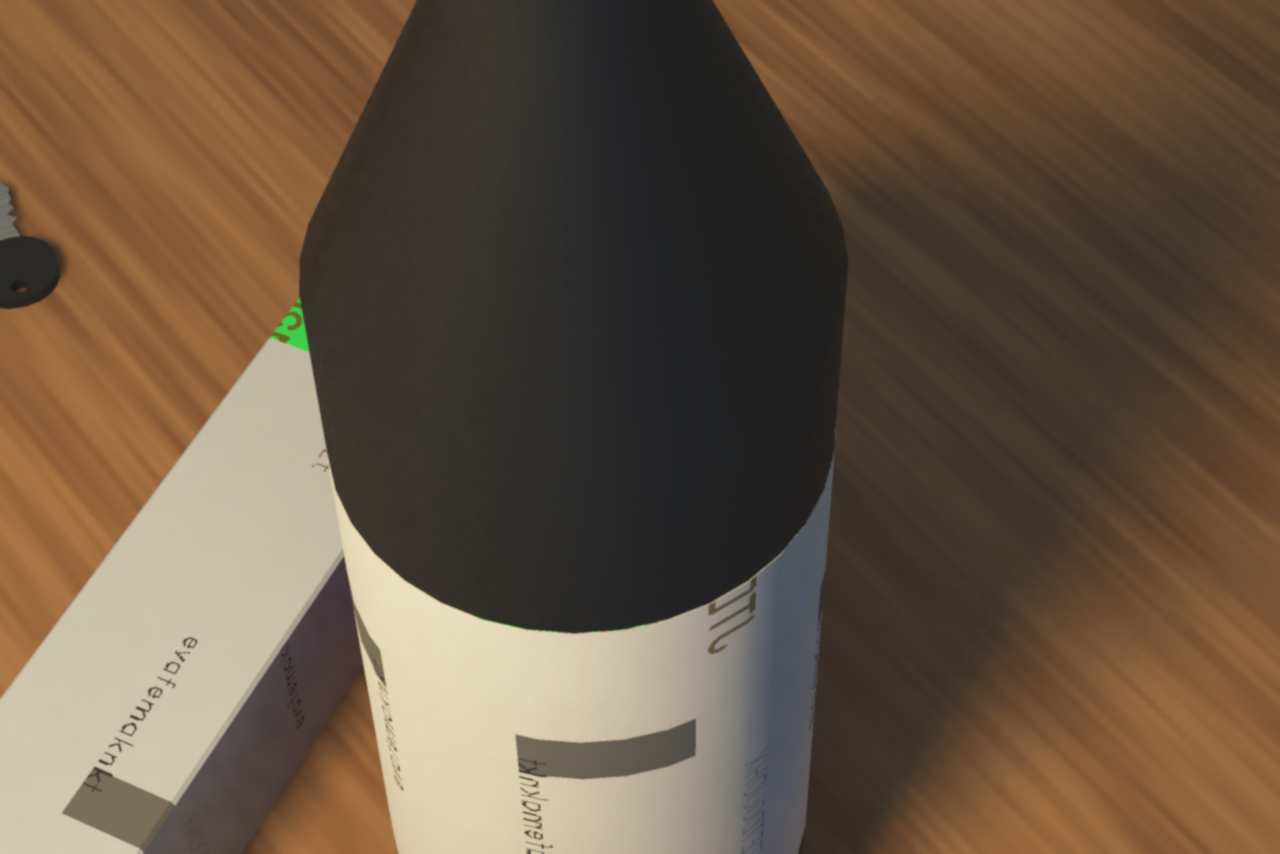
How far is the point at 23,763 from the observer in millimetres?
473

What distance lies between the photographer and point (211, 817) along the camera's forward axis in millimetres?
486

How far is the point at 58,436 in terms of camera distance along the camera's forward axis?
0.573m

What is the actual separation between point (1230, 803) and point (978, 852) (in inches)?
2.06

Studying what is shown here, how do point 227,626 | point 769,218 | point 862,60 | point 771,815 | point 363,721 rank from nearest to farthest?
point 769,218
point 771,815
point 227,626
point 363,721
point 862,60

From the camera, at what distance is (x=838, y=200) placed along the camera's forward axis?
0.615 m

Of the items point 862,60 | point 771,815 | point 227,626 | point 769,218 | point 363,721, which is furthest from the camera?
point 862,60

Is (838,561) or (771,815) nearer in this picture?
(771,815)

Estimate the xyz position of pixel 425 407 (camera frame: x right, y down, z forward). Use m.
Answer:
(-0.028, -0.003, 0.331)

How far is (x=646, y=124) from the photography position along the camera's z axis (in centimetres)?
31.1

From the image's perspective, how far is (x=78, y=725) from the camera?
478 mm

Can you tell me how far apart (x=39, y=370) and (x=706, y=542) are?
10.96 inches

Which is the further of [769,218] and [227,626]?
[227,626]

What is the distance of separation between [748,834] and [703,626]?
0.071 meters

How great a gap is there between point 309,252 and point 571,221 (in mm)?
52

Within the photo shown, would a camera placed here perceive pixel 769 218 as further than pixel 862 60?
No

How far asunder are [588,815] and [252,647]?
0.369 feet

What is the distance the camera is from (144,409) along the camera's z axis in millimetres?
578

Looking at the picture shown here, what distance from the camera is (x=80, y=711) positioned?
18.90 inches

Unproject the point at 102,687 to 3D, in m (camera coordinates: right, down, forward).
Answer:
(-0.101, 0.049, 0.483)

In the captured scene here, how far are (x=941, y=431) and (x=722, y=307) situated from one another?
25.1cm

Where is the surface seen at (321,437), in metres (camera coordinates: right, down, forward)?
(-0.065, 0.002, 0.520)

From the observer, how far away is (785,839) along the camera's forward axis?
1.455 ft
